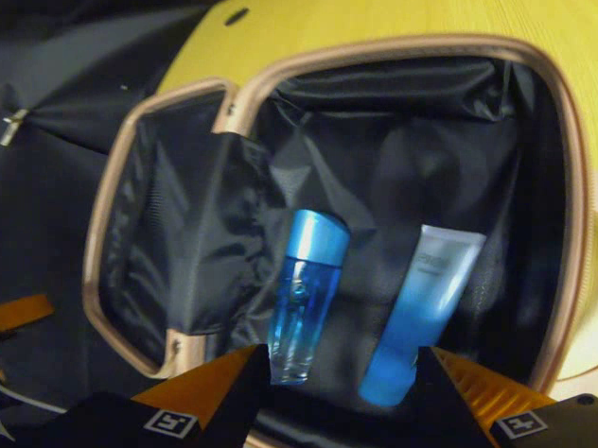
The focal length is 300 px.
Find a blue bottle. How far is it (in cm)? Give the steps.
Location: (320, 233)
Opposite edges: (277, 293), (329, 305)
Size in pixels = √((329 − 277)² + (305 − 293)²) = 53 px
Actual size ≈ 3.8 cm
Depth = focal length × actual size / size in pixels = 300 × 3.8 / 53 = 21.5 cm
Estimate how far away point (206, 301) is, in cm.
19.7
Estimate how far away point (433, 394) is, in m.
0.108
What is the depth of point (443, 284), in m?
0.172
